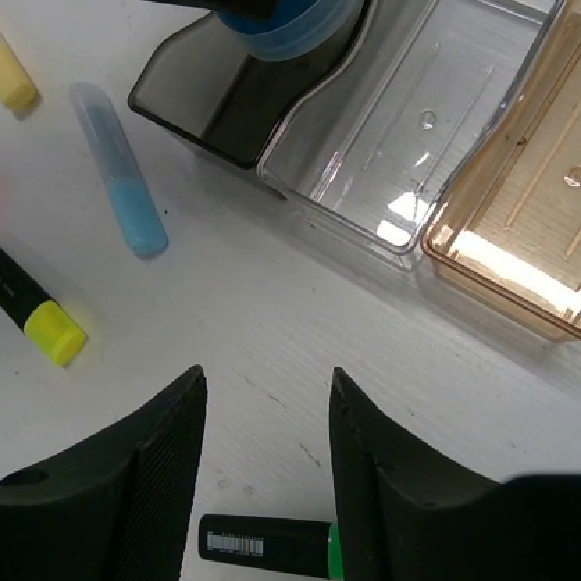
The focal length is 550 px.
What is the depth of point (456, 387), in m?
0.274
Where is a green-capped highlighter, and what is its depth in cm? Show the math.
Pixel: (270, 546)
Edge pixels: (268, 570), (272, 517)
Size in the image = sqrt((272 - 268)^2 + (570 - 517)^2) = 53 px
True size: about 2.6 cm
Depth = focal length * true size / size in the image = 550 * 2.6 / 53 = 27.0 cm
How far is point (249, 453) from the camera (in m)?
0.300
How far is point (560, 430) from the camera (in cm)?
25.9
